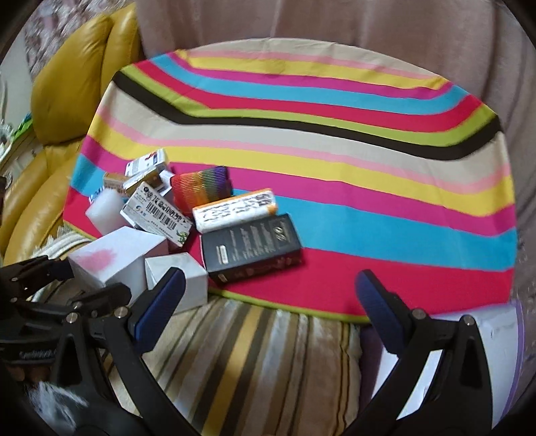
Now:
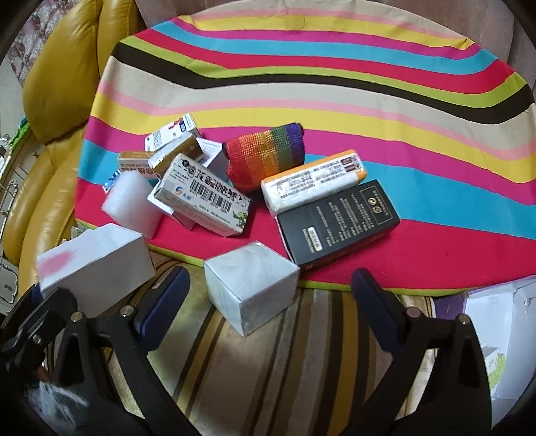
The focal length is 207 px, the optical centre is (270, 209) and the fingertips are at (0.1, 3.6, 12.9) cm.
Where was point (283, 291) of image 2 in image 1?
[195, 289]
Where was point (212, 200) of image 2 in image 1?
[162, 219]
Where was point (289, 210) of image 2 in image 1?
[211, 231]
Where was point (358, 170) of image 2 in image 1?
[270, 205]
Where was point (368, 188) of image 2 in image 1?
[277, 220]
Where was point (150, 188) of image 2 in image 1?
[123, 204]
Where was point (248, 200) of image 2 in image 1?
[190, 223]
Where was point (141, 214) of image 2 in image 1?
[113, 222]
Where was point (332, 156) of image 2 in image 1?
[250, 193]
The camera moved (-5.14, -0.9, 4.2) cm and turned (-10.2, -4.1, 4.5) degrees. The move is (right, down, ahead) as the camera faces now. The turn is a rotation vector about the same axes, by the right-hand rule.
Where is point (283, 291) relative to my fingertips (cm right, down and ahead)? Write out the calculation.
Match in image 1: (195, 289)
Lens distortion: too large to triangulate
Estimated depth ≈ 11.2 cm
Right of the camera ≈ 0.7 cm
Down from the camera ≈ 4.7 cm
Offset = (right, down, depth) - fingertips = (0.7, 4.7, 11.2) - (0.1, 3.6, 12.9) = (0.6, 1.1, -1.7) cm
Between the fingers? yes
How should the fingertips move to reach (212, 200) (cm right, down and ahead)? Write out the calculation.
Match in image 1: (162, 219)
Lens distortion: too large to triangulate
Estimated depth ≈ 14.8 cm
Right of the camera ≈ -4.3 cm
Down from the camera ≈ -0.7 cm
Offset = (right, down, depth) - fingertips = (-4.3, -0.7, 14.8) - (0.1, 3.6, 12.9) = (-4.4, -4.3, 1.9) cm
Between the fingers? no
